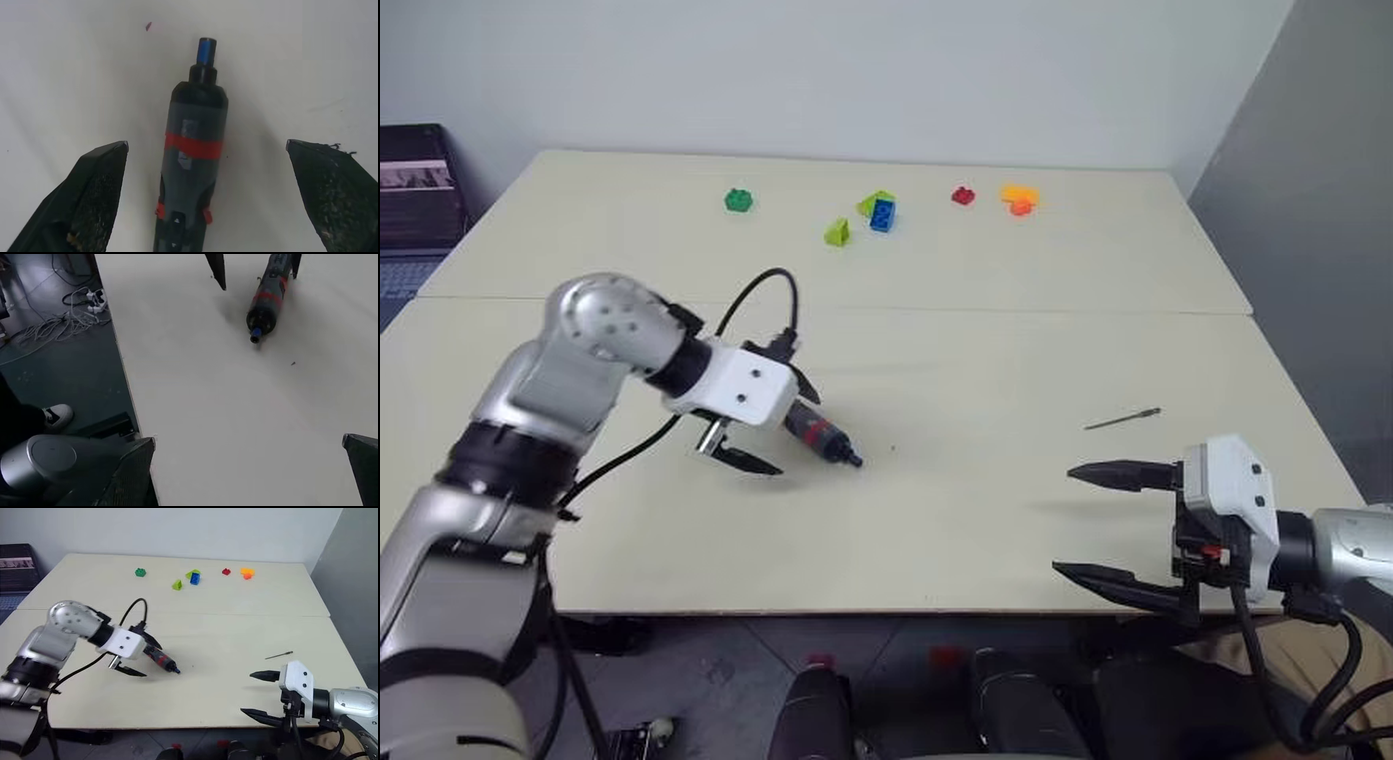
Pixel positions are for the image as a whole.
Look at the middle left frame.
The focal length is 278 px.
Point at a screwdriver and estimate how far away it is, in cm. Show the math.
Location: (269, 295)
Edges: (257, 289), (283, 299)
Span in pixels = √((283 - 257)² + (299 - 289)²) = 28 px
Real span ≈ 3.2 cm
Distance = focal length × real span / span in pixels = 278 × 3.2 / 28 = 31.8 cm
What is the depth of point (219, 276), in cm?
28.3
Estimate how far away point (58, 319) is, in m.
1.45
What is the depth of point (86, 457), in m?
0.38
